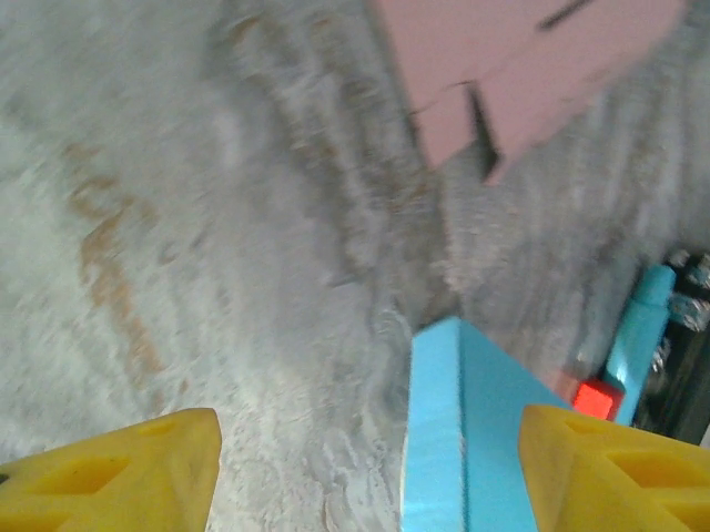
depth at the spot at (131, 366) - 5.2 inches.
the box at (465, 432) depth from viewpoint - 6.3 inches.
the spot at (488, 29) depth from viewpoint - 6.4 inches.
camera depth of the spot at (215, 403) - 6.1 inches.
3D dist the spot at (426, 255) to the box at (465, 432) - 3.1 inches.
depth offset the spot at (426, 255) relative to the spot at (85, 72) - 3.9 inches.
